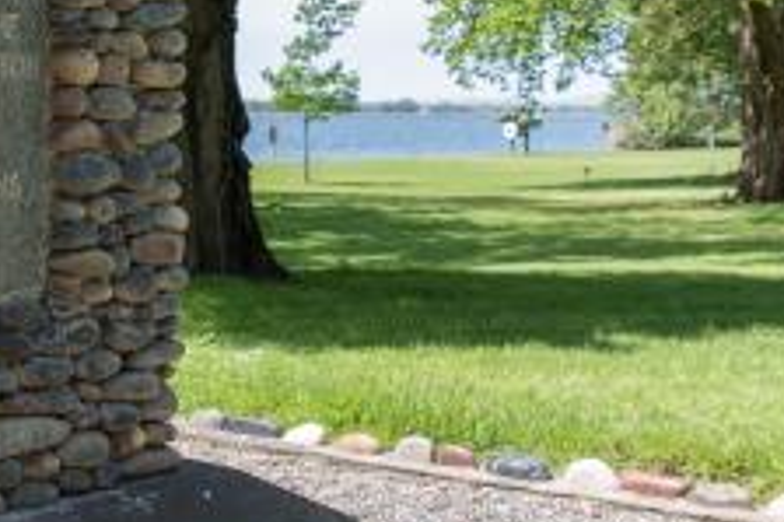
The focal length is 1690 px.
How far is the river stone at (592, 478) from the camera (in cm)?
723.8
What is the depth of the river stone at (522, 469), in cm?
740.8
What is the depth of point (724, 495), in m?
6.98
